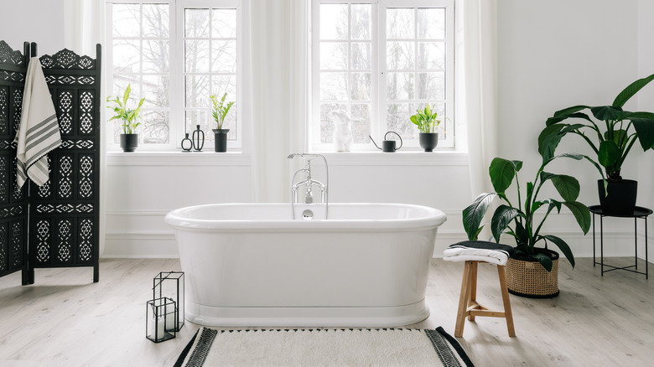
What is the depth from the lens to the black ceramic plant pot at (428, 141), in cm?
383.2
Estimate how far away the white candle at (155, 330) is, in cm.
221.9
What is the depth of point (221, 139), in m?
3.832
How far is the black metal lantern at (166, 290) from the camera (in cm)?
286.5
